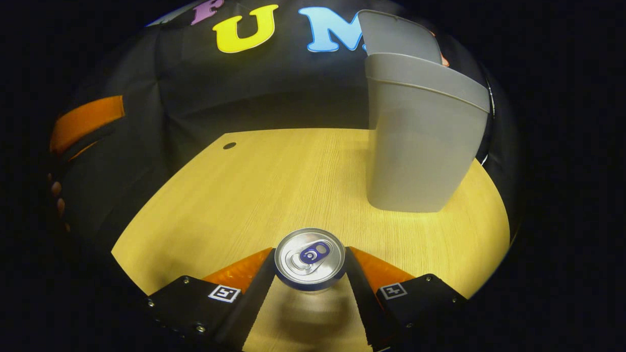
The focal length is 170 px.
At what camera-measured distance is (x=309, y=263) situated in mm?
114

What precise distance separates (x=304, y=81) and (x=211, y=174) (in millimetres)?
475

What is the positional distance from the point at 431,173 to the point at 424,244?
5.38 inches

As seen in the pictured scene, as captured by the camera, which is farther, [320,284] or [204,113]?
[204,113]

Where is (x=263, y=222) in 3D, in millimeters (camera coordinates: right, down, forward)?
(-90, 96, 276)

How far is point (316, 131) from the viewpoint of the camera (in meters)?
0.566

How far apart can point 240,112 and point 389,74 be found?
0.614m

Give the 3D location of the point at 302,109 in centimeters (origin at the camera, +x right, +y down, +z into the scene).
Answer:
(-4.1, -28.5, 56.7)

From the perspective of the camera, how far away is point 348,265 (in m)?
0.120

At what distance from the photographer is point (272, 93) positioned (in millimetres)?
522

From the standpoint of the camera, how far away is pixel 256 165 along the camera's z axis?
42.1cm

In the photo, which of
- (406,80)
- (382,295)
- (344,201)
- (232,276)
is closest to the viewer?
(382,295)

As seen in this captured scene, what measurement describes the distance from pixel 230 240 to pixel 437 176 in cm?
37.6

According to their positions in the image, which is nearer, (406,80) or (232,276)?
(232,276)

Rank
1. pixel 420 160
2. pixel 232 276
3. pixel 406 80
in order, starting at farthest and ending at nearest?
pixel 420 160 → pixel 406 80 → pixel 232 276

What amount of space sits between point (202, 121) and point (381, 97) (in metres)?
0.767

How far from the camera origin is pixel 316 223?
0.269 metres

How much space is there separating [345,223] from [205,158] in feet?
1.767

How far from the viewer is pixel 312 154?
0.442m

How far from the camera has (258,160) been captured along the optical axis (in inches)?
17.33

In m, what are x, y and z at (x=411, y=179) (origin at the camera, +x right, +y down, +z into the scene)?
(0.157, 0.005, 0.224)

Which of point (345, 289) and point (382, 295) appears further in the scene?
point (345, 289)

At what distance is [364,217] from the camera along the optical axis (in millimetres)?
269
